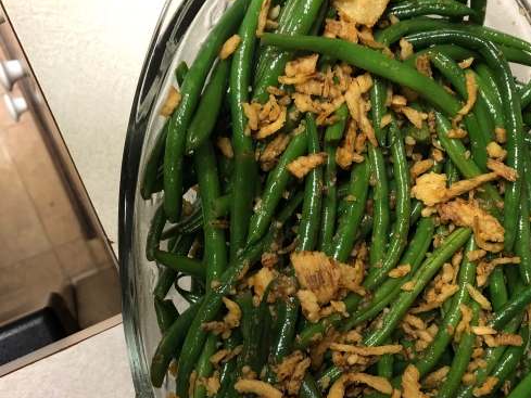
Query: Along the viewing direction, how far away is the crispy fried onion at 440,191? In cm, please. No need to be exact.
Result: About 32 centimeters.
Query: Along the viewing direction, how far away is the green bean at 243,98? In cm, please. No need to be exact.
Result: About 31 centimeters.
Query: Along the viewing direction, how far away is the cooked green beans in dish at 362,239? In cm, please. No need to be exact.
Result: About 33 centimeters.
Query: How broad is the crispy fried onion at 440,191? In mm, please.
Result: About 12 millimeters.
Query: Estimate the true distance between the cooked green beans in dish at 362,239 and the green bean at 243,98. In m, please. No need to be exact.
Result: About 0.08 meters.
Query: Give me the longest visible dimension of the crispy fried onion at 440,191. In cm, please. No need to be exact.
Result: About 4 centimeters.
